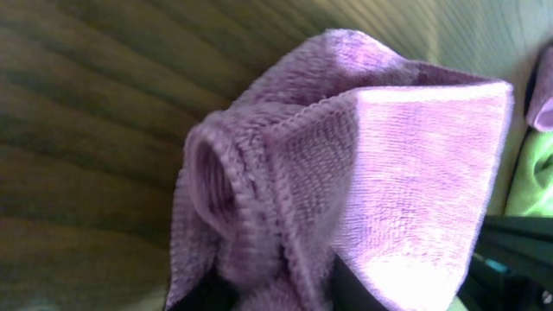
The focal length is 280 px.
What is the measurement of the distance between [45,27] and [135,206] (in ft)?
0.160

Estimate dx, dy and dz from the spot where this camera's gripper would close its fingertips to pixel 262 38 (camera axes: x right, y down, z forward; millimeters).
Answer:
(-5, -75, 2)

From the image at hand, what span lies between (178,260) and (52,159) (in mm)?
44

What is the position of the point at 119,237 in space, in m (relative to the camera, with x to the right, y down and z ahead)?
(-0.046, 0.023, 0.080)

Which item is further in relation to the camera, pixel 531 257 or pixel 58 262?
pixel 531 257

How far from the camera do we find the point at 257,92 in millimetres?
97

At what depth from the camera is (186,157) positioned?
0.278 ft

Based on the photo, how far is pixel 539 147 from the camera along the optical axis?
1.156ft

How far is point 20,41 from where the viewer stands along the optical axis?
6.0cm

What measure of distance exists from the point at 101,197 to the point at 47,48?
0.038m

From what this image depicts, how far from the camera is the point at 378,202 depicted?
4.30 inches

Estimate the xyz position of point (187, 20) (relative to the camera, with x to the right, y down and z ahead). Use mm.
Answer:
(-26, -39, 81)

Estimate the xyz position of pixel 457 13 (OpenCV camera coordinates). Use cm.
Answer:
(12.1, -9.6, 18.7)

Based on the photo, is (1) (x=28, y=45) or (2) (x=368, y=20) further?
(2) (x=368, y=20)

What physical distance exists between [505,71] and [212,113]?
0.317 m

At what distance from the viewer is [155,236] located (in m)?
0.086

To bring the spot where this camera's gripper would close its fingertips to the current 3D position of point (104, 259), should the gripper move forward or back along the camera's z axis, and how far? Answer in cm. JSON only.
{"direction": "back", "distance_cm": 1.7}

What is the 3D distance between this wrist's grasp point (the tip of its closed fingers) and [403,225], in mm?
56

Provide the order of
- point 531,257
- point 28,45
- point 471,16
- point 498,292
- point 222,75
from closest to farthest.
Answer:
point 28,45 → point 222,75 → point 531,257 → point 498,292 → point 471,16

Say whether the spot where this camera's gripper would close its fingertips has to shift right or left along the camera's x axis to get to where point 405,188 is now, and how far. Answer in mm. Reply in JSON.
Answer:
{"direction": "right", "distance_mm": 53}

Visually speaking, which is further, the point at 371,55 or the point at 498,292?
the point at 498,292

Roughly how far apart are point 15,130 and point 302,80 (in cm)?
8.3

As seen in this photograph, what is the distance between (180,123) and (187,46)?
0.023m

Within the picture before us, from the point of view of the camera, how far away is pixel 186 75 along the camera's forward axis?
3.28 inches

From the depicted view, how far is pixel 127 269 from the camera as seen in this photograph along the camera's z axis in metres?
0.083

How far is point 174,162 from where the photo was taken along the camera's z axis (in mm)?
86

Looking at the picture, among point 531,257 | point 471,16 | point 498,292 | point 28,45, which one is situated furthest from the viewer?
point 471,16
